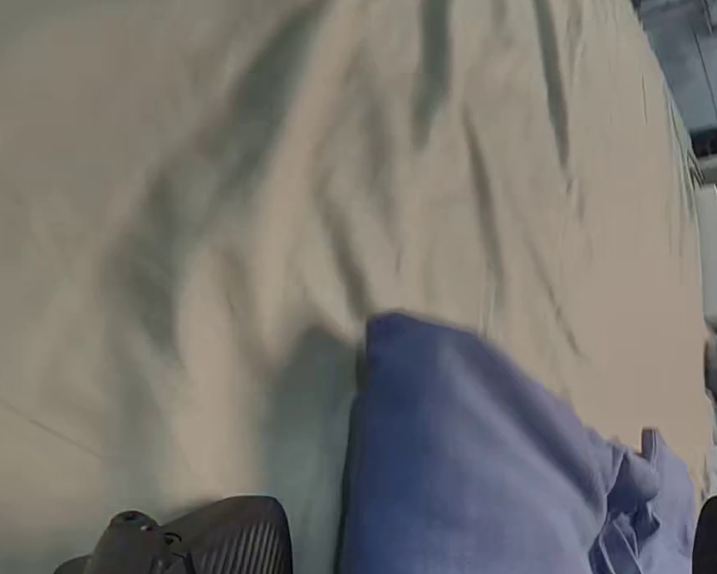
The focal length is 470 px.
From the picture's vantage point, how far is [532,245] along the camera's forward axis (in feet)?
0.73

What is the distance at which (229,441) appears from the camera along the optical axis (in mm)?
103

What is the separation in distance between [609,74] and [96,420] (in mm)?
529

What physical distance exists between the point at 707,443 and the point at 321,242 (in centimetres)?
76.3

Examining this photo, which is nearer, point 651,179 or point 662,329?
point 662,329

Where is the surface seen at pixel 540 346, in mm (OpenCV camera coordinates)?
(86, 29, 213)

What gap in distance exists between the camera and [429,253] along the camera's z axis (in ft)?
0.54

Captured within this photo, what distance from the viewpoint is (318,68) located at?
14.0cm

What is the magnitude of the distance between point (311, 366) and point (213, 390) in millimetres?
29

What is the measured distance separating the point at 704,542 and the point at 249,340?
114mm

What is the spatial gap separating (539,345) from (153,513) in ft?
0.59

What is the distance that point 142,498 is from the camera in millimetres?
87

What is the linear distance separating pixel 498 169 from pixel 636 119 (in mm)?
417

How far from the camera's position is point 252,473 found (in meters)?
0.10

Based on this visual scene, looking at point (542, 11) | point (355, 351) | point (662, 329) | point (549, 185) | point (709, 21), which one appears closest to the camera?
point (355, 351)

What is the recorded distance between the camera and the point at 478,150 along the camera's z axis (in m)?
0.20

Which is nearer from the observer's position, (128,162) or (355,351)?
(128,162)

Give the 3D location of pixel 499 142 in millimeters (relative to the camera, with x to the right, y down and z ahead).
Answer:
(65, -70, 213)

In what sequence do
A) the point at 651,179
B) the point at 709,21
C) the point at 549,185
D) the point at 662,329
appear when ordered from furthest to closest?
the point at 709,21, the point at 651,179, the point at 662,329, the point at 549,185

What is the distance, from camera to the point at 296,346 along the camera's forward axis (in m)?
0.12

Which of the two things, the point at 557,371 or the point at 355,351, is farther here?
the point at 557,371

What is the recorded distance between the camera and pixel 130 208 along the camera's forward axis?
97 mm

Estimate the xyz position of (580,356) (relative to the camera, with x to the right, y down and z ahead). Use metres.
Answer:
(0.125, 0.041, 0.246)
